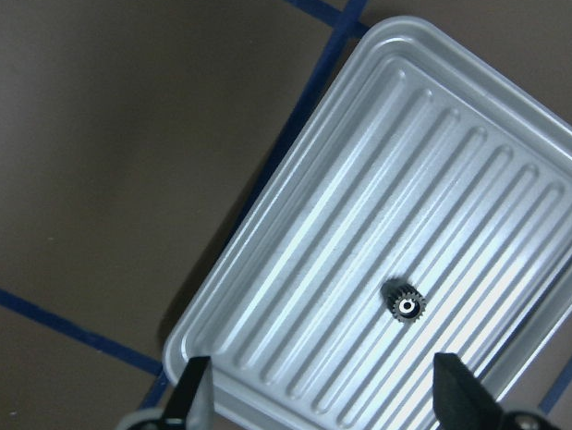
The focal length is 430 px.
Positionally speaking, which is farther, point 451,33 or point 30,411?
point 30,411

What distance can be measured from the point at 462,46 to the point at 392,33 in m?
0.039

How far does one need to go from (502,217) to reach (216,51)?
19.7 cm

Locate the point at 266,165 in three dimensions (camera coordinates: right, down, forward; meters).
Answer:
(-0.012, -0.029, 0.256)

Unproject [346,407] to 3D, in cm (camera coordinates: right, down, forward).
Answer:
(4.0, 12.7, 28.3)

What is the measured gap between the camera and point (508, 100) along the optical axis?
0.799 ft

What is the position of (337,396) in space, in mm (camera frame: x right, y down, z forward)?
(34, 119, 281)

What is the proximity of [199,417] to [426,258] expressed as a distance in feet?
0.598

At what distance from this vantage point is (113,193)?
0.258 m

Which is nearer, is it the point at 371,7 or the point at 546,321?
the point at 371,7

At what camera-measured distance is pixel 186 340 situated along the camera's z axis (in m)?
0.270

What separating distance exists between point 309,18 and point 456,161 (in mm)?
119

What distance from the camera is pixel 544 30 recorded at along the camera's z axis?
0.245 m

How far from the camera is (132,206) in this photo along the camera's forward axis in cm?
25.9

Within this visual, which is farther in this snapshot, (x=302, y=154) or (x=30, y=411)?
(x=30, y=411)

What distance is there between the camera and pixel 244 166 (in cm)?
25.6

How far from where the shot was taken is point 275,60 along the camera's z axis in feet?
0.806

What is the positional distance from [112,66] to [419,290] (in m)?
0.226

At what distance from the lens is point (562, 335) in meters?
0.278

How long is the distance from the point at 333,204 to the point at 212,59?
109 millimetres

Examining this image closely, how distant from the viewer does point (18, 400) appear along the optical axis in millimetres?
280
